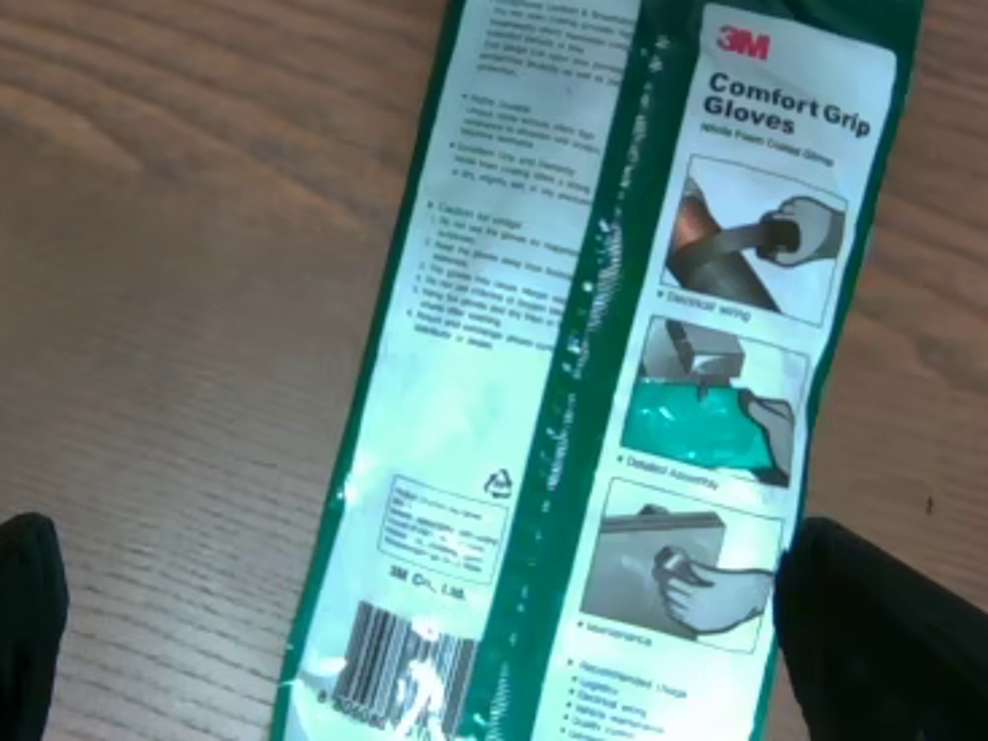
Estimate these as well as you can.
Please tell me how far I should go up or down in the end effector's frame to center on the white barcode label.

Down: 13.8 centimetres.

